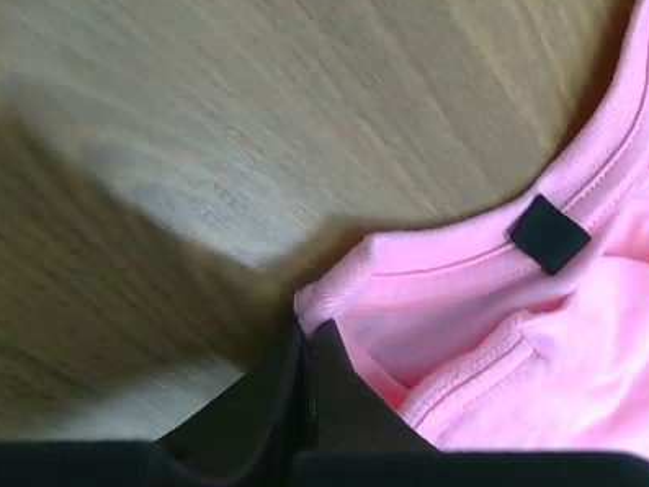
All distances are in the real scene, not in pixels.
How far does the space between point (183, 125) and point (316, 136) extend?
0.098 feet

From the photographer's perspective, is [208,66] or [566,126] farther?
[566,126]

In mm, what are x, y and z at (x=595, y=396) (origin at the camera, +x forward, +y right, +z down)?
(217, 93, 53)

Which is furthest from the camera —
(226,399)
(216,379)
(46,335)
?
(216,379)

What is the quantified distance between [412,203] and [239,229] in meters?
0.047

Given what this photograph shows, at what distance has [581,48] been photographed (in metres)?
0.175

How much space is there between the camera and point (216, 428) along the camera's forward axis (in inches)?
3.26

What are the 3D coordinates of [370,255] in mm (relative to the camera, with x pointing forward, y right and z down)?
(153, 11, 3)

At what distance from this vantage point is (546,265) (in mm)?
186

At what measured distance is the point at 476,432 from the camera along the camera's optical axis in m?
0.187

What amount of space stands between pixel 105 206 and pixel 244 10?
4.5cm

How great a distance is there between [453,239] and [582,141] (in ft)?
0.168

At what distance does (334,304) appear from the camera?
150 millimetres

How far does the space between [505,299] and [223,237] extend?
9.0 centimetres

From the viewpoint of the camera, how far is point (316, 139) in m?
0.140

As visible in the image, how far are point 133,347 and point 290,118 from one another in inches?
2.27

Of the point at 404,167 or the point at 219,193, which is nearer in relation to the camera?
the point at 219,193

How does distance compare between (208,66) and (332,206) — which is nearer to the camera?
(208,66)

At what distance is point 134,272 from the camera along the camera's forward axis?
5.01 inches

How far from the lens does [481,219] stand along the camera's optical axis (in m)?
0.173

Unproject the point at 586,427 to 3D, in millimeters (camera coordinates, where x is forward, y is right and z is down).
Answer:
(221, 92, 65)

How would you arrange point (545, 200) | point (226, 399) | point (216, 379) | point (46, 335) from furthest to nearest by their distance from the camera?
1. point (545, 200)
2. point (216, 379)
3. point (46, 335)
4. point (226, 399)

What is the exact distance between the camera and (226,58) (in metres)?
0.123
